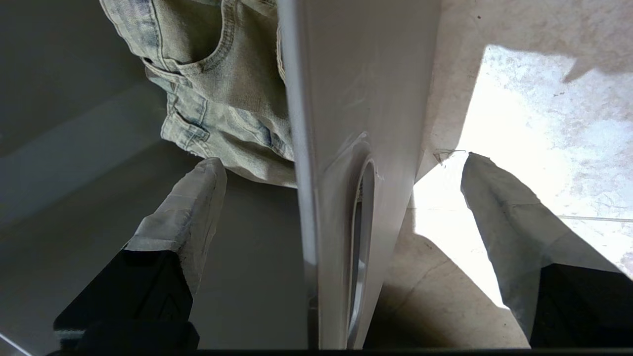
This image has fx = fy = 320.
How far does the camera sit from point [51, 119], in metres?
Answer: approx. 0.31 metres
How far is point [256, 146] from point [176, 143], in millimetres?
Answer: approx. 110 millimetres
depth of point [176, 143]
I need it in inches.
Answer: approx. 15 inches
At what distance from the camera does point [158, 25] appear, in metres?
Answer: approx. 0.23 metres
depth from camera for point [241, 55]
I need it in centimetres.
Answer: approx. 26 centimetres
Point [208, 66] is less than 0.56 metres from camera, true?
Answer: yes
